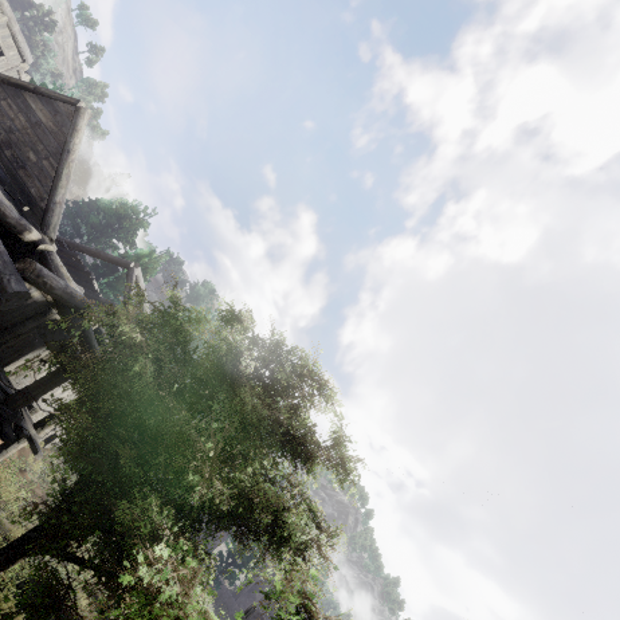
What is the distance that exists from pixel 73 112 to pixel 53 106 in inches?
25.9

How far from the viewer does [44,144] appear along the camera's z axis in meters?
12.9

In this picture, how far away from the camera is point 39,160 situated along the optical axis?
12.6 metres

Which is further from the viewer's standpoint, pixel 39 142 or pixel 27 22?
pixel 27 22

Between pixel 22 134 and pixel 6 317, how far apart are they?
5610 mm

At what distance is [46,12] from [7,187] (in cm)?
7164

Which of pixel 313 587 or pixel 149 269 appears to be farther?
pixel 149 269

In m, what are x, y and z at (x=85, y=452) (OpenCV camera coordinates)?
(-4.02, 2.52, 7.61)

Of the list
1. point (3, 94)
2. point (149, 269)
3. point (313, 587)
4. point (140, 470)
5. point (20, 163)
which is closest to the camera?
point (313, 587)

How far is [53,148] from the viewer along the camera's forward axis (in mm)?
12867

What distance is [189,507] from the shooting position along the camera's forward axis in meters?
8.65

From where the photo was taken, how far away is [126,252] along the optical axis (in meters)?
33.0

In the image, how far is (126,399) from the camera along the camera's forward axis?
7.75 meters

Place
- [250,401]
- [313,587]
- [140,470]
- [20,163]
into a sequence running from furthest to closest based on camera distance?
[20,163]
[250,401]
[140,470]
[313,587]

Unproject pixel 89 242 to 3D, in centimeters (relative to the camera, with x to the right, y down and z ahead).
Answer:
(-1980, -599, 3788)

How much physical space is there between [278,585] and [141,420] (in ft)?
16.6

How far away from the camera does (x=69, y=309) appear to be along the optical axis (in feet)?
35.0

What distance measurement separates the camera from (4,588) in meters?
11.0

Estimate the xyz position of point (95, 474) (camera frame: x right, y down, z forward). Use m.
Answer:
(-3.76, 2.84, 7.48)

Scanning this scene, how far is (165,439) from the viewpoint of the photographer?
7.63m

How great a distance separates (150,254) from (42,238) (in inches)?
886

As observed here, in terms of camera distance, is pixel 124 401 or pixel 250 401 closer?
pixel 124 401

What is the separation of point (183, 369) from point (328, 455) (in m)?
3.89
